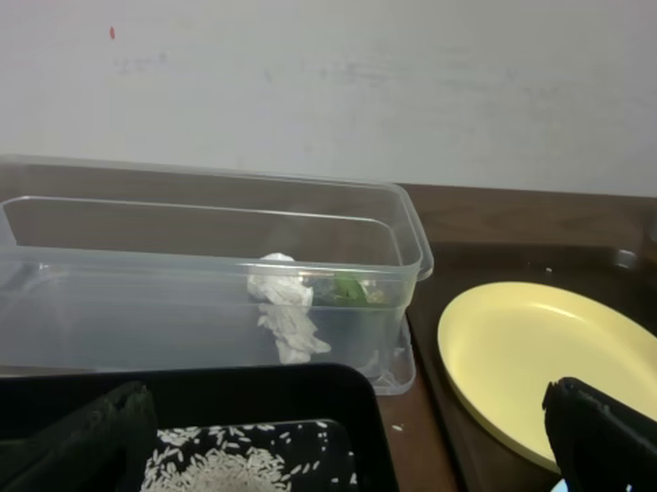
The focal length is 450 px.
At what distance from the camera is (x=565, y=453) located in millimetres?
80

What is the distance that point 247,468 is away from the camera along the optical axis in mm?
248

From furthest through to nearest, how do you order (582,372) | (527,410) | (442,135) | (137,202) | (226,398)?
(442,135), (137,202), (582,372), (527,410), (226,398)

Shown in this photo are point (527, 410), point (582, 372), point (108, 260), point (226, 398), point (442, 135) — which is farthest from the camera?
point (442, 135)

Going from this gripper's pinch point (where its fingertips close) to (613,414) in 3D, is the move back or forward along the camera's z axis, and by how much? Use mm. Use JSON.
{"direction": "back", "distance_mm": 25}

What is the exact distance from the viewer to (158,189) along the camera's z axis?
1.171 feet

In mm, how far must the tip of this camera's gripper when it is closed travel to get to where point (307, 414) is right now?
195

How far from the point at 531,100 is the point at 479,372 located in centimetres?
40.9

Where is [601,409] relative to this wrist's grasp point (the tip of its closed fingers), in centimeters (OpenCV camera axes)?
(4.3, -0.6, -2.2)

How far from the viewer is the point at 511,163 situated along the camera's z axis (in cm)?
61.2

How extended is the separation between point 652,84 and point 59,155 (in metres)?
0.776

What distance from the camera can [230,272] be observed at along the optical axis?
24.6 centimetres

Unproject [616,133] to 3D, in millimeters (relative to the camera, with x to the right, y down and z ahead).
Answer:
(401, -157, 597)

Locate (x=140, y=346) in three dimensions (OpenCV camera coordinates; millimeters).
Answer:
(-118, 63, 284)

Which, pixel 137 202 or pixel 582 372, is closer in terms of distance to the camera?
pixel 582 372

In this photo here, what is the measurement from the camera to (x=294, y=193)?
0.360 metres

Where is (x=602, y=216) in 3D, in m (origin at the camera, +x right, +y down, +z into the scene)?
(0.372, -0.040, 0.584)

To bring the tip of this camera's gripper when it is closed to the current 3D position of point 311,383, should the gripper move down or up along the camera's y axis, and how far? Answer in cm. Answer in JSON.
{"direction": "down", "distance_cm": 4.9}

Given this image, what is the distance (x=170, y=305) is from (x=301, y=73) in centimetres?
37.1

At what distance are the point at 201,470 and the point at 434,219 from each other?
1.260ft

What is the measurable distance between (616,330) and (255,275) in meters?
0.302

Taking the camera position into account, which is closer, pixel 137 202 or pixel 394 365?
pixel 394 365

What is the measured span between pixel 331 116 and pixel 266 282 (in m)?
0.367

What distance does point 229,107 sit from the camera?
55.3cm

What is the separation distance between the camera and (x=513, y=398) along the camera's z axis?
30.2cm

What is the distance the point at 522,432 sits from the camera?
0.913ft
